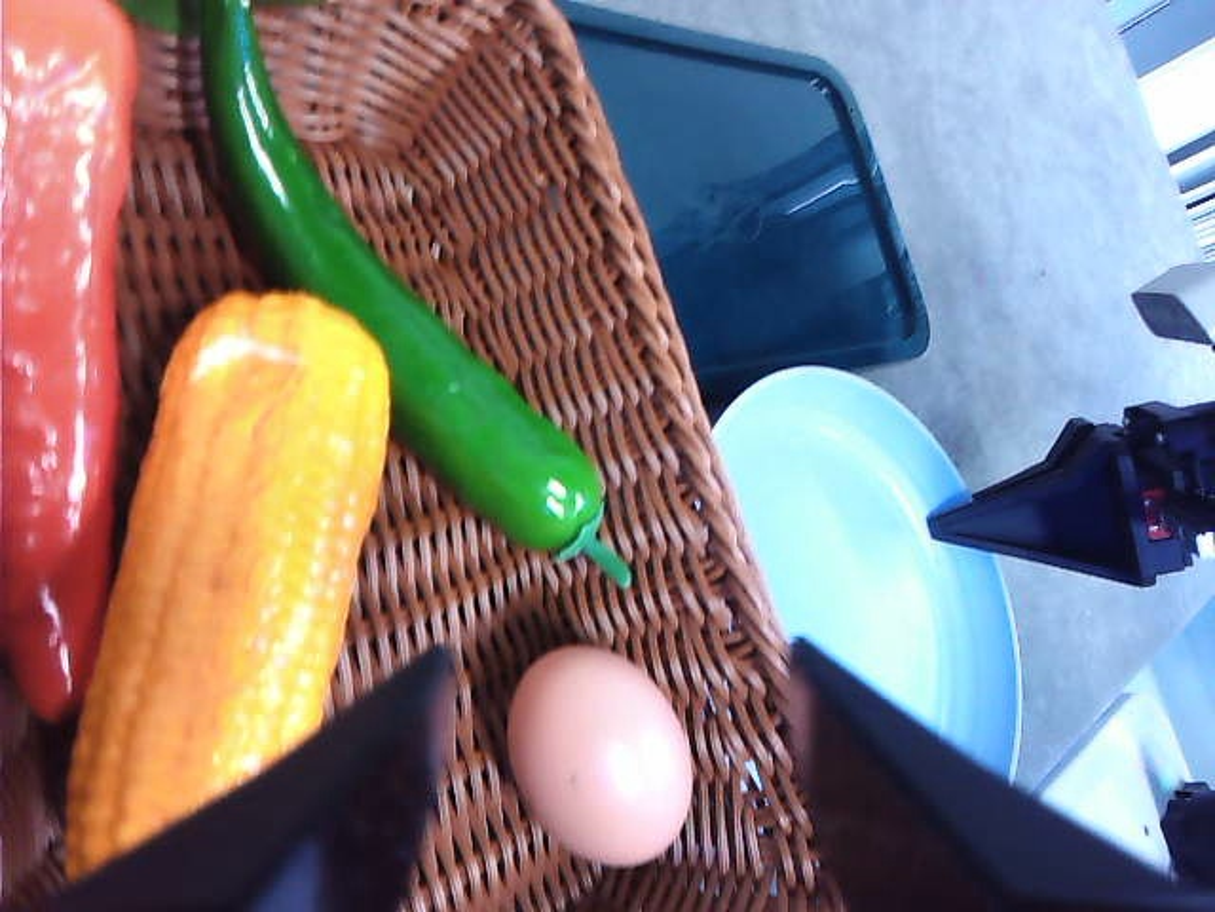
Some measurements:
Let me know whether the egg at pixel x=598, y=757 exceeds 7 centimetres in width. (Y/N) N
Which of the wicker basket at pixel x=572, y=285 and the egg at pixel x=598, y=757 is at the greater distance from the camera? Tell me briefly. the wicker basket
